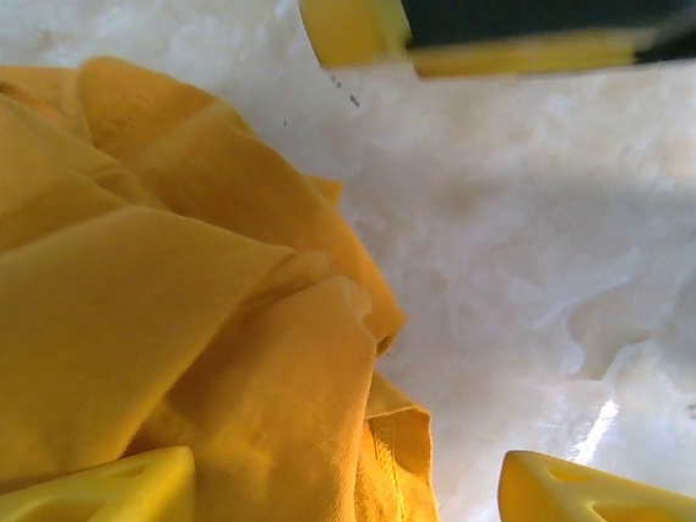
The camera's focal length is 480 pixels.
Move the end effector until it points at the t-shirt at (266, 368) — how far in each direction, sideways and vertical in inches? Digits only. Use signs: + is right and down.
[-0.7, -0.6]

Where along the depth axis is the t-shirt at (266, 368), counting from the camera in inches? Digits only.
3.9

